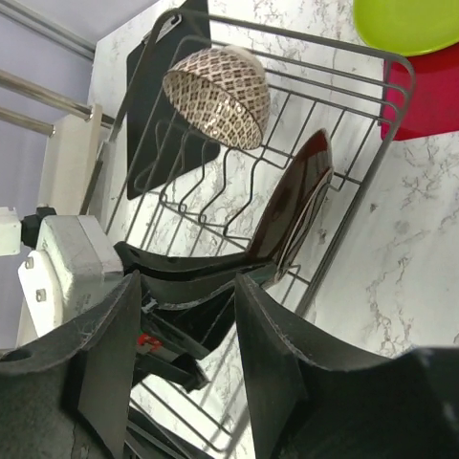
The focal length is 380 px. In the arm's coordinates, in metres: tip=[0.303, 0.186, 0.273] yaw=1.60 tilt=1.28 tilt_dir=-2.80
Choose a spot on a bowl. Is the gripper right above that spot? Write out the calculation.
Bowl: pixel (216, 86)
Spot straight below the gripper: (401, 310)
Error right in the image ≈ -0.079 m
Error up in the image ≈ 0.194 m
Image right, in the arm's axes = (cos(yaw), sin(yaw)) = (cos(1.60), sin(1.60)) = (-0.029, 1.000)
Image up, in the arm's axes = (-sin(yaw), cos(yaw)) = (-1.000, -0.029)
Move = error right × image right + error up × image up = -0.079 × (-0.029, 1.000) + 0.194 × (-1.000, -0.029) = (-0.192, -0.085) m
New position = tip + move = (0.303, 0.186) + (-0.192, -0.085) = (0.111, 0.101) m
Length of the move = √((-0.192)² + (-0.085)²) = 0.210 m
Lined up (within 0.02 m)? 0.210 ≥ 0.02, so no
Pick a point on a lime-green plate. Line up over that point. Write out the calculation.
Lime-green plate: pixel (407, 28)
Spot straight below the gripper: (401, 310)
Error right in the image ≈ 0.050 m
Error up in the image ≈ 0.258 m
Image right, in the arm's axes = (cos(yaw), sin(yaw)) = (cos(1.60), sin(1.60)) = (-0.029, 1.000)
Image up, in the arm's axes = (-sin(yaw), cos(yaw)) = (-1.000, -0.029)
Move = error right × image right + error up × image up = 0.050 × (-0.029, 1.000) + 0.258 × (-1.000, -0.029) = (-0.259, 0.043) m
New position = tip + move = (0.303, 0.186) + (-0.259, 0.043) = (0.044, 0.229) m
Length of the move = √((-0.259)² + 0.043²) = 0.263 m
Lined up before moving (within 0.02 m)? 0.263 ≥ 0.02, so no
